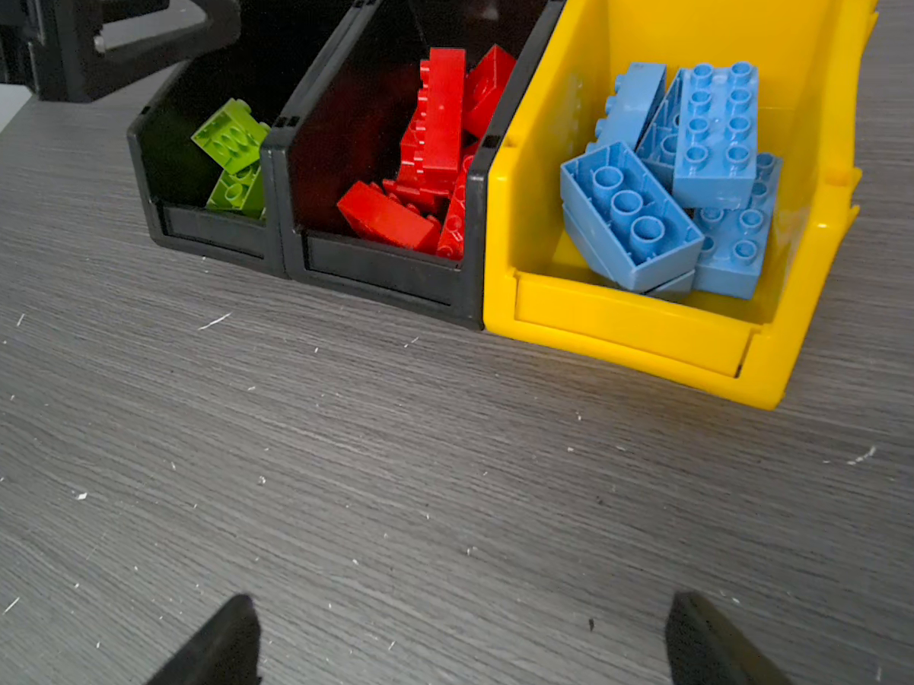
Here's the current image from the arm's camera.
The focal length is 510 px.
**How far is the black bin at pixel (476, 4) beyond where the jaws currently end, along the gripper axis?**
265 mm in the pointing direction.

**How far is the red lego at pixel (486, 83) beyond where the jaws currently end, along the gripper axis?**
239 mm in the pointing direction.

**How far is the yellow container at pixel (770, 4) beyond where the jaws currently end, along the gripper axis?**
200 mm in the pointing direction.

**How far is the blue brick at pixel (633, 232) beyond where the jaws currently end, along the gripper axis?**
141 mm in the pointing direction.

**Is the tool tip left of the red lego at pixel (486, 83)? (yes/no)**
Yes.

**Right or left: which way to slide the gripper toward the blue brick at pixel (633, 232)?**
Right!

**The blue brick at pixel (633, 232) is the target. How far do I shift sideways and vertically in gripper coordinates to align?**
It's 70 mm to the right and 25 mm up.

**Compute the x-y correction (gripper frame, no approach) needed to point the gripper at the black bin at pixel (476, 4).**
The alignment correction needed for the black bin at pixel (476, 4) in the end effector's frame is 8 mm to the right and 109 mm up.

